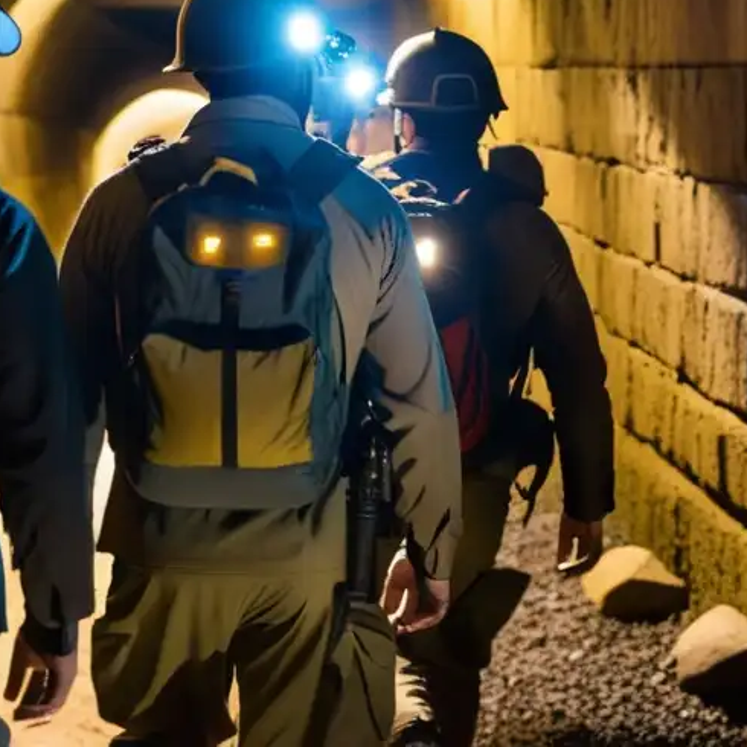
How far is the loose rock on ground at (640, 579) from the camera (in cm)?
594.5
